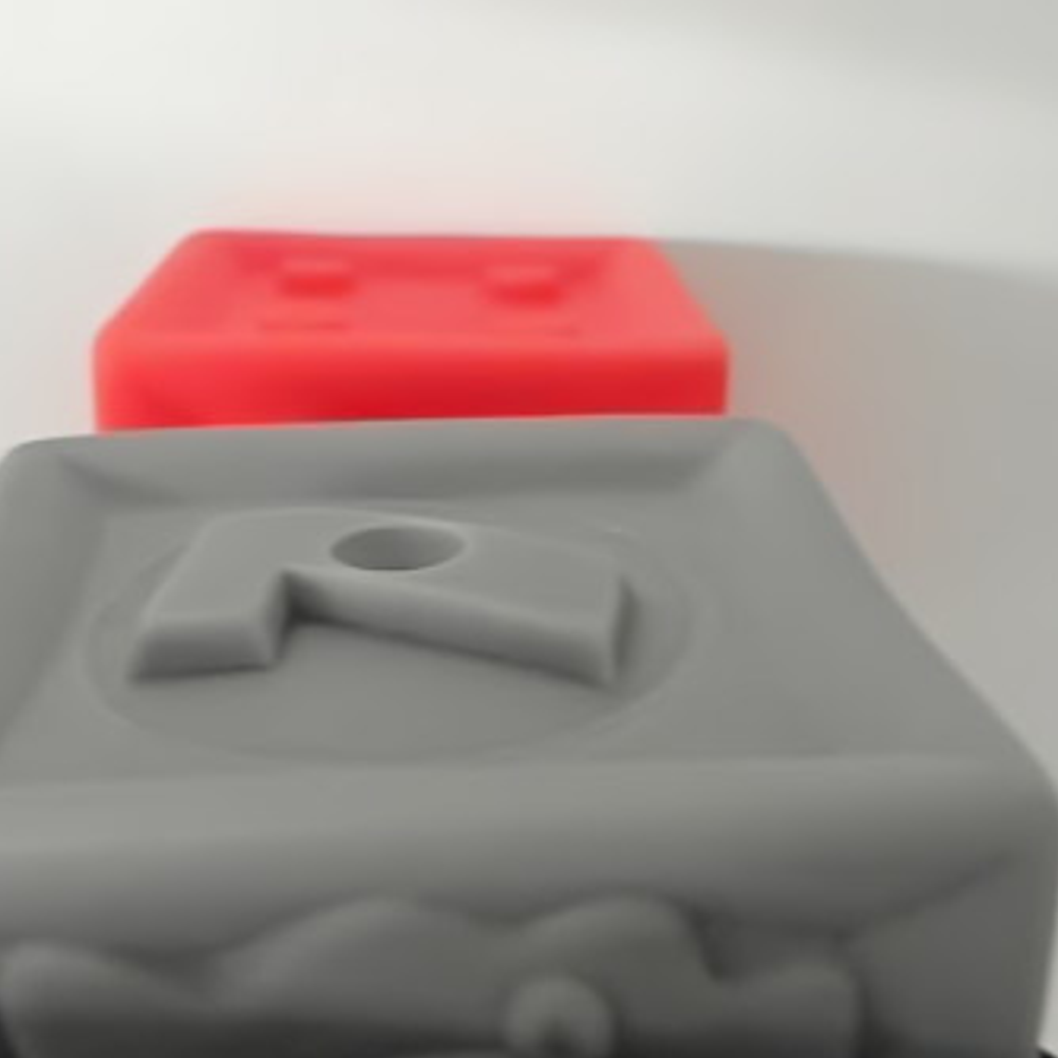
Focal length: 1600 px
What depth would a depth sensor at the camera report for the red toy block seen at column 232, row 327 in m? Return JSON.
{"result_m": 0.141}
